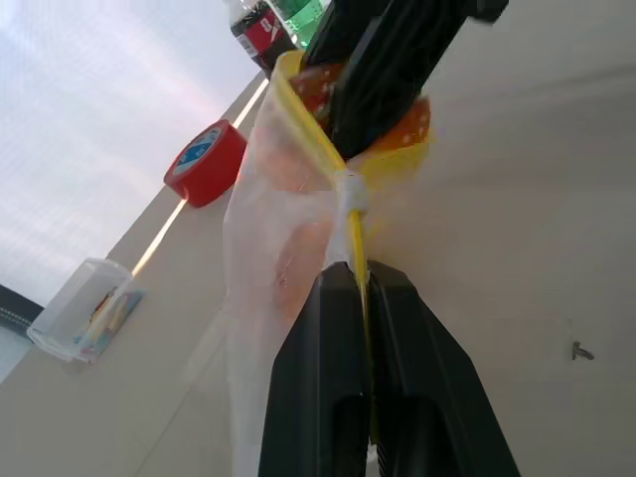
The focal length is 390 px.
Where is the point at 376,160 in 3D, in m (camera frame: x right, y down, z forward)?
(0.019, -0.027, 0.127)

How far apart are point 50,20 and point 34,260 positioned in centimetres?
44.3

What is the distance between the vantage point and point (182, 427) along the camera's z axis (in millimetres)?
262

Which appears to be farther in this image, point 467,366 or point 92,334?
point 92,334

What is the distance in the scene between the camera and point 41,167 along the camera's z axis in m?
0.72

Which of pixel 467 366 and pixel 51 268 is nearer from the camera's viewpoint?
pixel 467 366

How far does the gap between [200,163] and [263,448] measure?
0.46 metres

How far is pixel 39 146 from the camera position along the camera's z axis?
2.352 ft

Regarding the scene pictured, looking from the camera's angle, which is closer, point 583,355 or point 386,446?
point 386,446

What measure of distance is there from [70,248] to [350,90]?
82.0 centimetres

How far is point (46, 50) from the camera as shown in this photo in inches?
27.62

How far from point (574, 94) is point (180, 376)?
32.8cm

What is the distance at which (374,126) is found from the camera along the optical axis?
0.13 m

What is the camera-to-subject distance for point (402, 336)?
67 millimetres

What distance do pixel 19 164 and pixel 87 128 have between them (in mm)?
136

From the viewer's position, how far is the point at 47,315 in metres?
0.46

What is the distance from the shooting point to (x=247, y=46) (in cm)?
53.5

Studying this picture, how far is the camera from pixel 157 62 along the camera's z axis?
826 mm

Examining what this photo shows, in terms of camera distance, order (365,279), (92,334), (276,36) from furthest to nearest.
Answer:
1. (276,36)
2. (92,334)
3. (365,279)

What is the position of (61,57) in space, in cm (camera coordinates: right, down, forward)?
(-47.6, -34.6, 71.7)

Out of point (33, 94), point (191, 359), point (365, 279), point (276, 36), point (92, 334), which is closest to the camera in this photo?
point (365, 279)

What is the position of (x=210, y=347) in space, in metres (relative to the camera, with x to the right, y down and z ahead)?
(-0.082, 0.081, 0.301)

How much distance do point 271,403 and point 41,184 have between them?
0.85m
